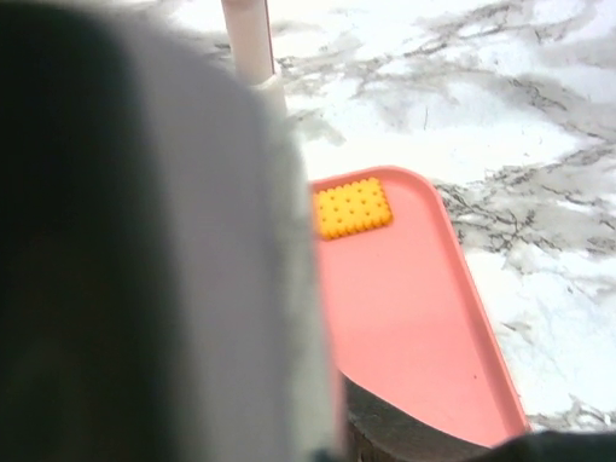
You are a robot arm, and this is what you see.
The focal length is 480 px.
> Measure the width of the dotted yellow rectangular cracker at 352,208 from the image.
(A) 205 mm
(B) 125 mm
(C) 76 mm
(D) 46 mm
(D) 46 mm
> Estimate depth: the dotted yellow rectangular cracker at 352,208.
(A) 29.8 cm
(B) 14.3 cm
(A) 29.8 cm
